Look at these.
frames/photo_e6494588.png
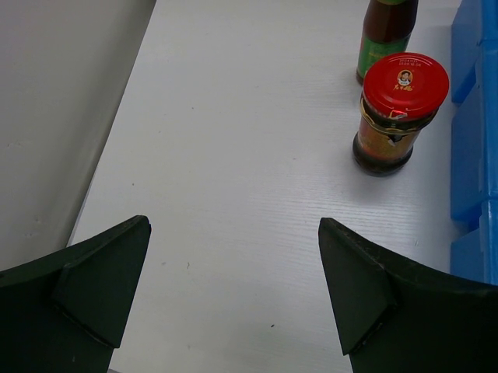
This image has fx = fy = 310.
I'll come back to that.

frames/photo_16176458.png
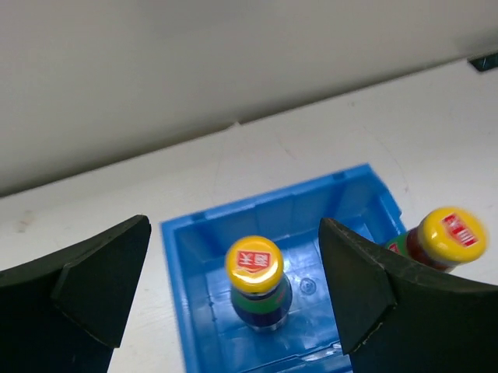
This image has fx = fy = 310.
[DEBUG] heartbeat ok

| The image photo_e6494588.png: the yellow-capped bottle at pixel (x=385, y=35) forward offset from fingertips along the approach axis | 25.3 cm |
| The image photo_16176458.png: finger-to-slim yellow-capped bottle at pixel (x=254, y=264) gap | 3.6 cm |
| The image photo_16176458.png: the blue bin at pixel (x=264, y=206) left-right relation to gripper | right |
